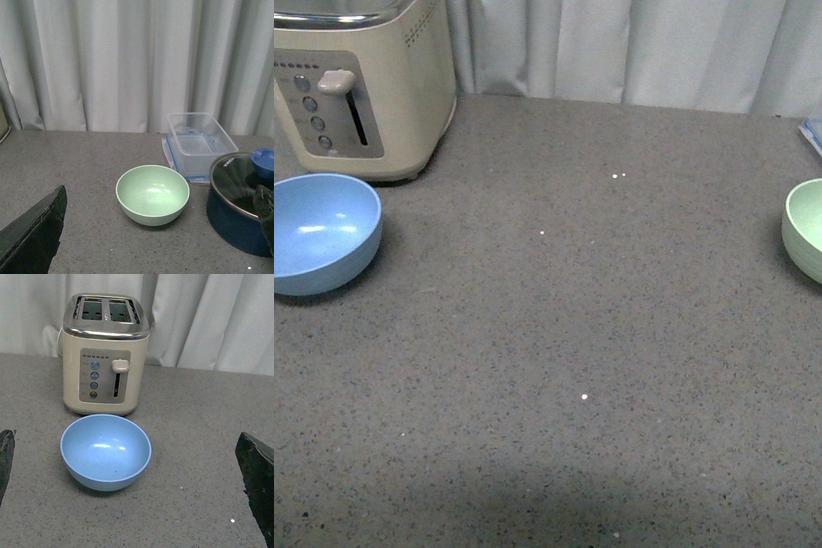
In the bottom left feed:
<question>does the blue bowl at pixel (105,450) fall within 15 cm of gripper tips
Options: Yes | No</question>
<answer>No</answer>
